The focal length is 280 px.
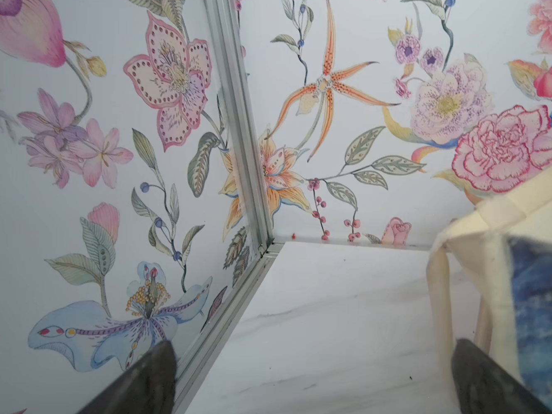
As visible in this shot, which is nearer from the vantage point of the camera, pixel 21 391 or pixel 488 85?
pixel 21 391

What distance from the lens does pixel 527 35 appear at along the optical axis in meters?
0.325

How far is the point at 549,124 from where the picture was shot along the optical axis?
354 millimetres

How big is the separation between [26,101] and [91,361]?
0.241 metres

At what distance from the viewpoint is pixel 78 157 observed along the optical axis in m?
0.305

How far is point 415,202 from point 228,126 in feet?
1.177

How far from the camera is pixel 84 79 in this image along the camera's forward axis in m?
0.305

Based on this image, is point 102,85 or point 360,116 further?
point 360,116

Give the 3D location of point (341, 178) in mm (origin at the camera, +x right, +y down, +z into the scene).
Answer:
(123, -50, 505)

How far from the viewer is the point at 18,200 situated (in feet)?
0.878

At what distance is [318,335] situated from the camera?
0.360 meters

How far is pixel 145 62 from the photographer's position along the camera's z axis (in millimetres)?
363

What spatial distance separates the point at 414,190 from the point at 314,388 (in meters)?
0.332

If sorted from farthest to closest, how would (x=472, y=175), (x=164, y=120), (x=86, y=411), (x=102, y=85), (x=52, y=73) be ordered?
(x=472, y=175), (x=164, y=120), (x=102, y=85), (x=52, y=73), (x=86, y=411)

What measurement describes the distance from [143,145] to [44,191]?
11.3 cm

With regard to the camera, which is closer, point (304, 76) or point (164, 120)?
point (164, 120)

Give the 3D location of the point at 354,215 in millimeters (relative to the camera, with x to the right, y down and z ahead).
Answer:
(154, 14, 525)

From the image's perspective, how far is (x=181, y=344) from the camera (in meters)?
0.431

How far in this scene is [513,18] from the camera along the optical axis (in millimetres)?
325

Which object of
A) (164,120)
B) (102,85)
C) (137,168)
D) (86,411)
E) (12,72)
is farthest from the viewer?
(164,120)

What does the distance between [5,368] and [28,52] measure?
0.246m

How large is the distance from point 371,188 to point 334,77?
0.623 ft

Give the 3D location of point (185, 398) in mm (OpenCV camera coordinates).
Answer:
(-99, 203, 343)
